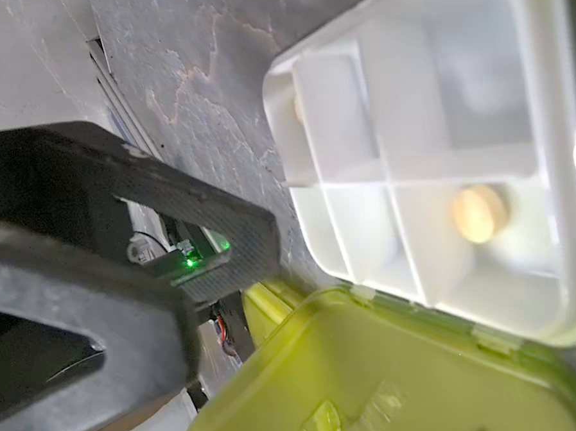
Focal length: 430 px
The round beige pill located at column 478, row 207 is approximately 1.0cm in width.
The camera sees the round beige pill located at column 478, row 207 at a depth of 8.3cm.
